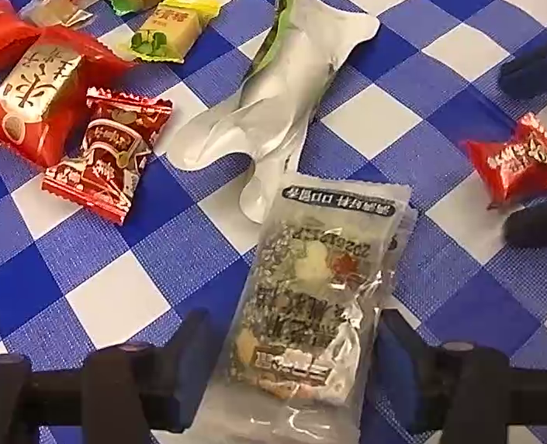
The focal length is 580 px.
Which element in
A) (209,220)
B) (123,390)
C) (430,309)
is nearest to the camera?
(123,390)

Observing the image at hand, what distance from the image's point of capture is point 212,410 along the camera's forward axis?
15.0 cm

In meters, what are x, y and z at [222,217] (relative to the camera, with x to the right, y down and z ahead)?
(-0.017, -0.002, 0.196)

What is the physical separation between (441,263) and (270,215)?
0.06 metres

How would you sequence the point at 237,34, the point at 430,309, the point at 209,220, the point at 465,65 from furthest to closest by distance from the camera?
the point at 237,34 > the point at 465,65 > the point at 209,220 > the point at 430,309

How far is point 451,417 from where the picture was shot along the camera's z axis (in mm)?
77

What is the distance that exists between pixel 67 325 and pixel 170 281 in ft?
0.12

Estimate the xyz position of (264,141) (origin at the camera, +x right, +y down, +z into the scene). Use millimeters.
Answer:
(-3, -27, 193)

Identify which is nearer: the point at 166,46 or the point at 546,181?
the point at 546,181

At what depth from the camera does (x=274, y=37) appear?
20.4 centimetres

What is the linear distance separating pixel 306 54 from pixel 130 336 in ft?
0.38

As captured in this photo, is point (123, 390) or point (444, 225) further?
point (444, 225)

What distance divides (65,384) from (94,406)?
0.01m

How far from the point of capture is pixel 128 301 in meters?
0.18

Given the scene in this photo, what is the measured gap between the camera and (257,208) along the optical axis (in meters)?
0.20

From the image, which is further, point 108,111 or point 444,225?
point 108,111

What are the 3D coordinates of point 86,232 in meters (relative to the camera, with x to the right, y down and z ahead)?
(-0.066, 0.004, 0.199)

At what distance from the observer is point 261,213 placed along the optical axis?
0.635 ft

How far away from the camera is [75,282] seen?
190mm

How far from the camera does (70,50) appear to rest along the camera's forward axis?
0.21m

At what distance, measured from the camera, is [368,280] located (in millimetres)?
156

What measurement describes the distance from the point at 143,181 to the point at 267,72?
0.195ft

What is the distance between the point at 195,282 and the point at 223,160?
0.05m
